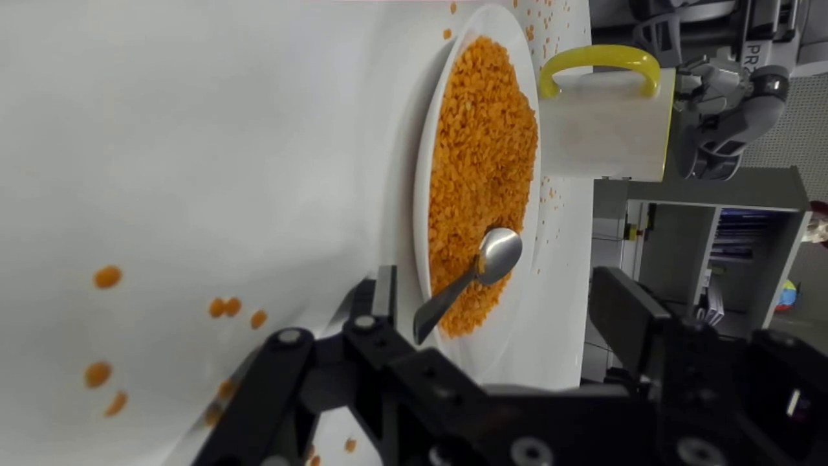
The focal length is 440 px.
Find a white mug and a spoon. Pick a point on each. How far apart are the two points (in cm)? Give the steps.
White mug: pixel (605, 109), depth ≈ 30.8 cm
Spoon: pixel (501, 246), depth ≈ 24.9 cm
Difference in the image plane ≈ 12.6 cm
Depth difference = 30.8 − 24.9 = 5.9 cm
Distance = √(difference in the image plane² + depth difference²) = √(12.6² + 5.9²) = 13.9 cm
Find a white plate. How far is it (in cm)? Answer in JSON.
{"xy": [473, 350], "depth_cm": 24.1}
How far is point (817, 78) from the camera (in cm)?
204.3
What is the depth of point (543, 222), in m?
0.43
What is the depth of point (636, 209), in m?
2.27
